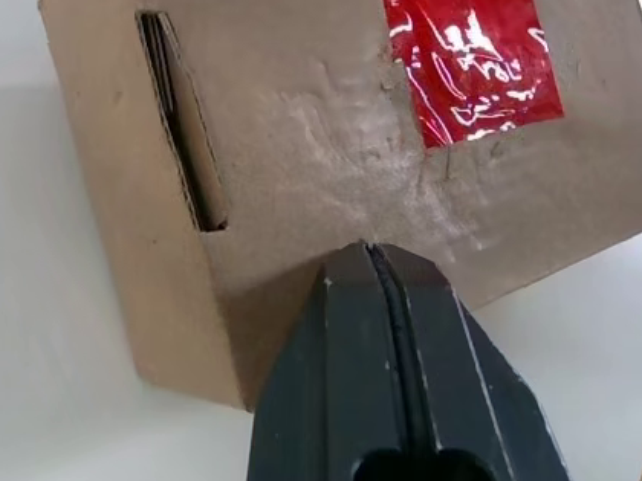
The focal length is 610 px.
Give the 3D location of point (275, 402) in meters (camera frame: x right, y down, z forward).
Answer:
(-0.005, 0.017, 0.065)

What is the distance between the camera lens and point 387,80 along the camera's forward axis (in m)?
0.107

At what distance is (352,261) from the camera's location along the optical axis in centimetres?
8.6

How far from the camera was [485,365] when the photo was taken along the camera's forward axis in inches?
2.59

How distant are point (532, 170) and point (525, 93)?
0.054 feet

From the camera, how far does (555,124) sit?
0.126m

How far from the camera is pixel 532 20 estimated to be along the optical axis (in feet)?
0.417

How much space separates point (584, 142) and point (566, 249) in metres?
0.026

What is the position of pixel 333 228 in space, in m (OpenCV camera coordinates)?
(0.002, -0.002, 0.096)

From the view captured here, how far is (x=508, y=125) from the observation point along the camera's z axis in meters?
0.120

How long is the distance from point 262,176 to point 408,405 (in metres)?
0.043

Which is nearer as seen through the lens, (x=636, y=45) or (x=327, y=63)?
(x=327, y=63)

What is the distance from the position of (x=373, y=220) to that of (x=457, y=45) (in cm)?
4.2

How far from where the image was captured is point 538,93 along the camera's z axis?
0.411 feet

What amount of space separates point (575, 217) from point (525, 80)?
0.101ft

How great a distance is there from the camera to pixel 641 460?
0.219 meters

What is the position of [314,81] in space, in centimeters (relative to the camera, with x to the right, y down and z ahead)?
(-0.1, -2.6, 9.9)

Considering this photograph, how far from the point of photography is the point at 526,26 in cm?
12.6

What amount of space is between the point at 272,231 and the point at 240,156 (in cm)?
1.2

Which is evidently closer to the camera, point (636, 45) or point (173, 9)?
point (173, 9)
